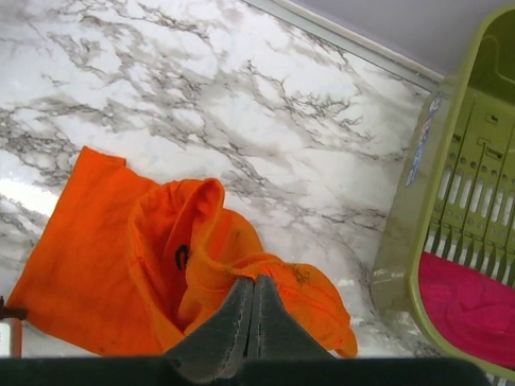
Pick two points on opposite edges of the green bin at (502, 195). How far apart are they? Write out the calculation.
Physical span ≈ 34.9 cm
Edge pixels: (491, 15), (491, 372)
Span in pixels = 372 - 15 = 357 px
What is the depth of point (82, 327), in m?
0.470
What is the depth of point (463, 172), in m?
0.558
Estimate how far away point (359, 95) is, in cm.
57.2
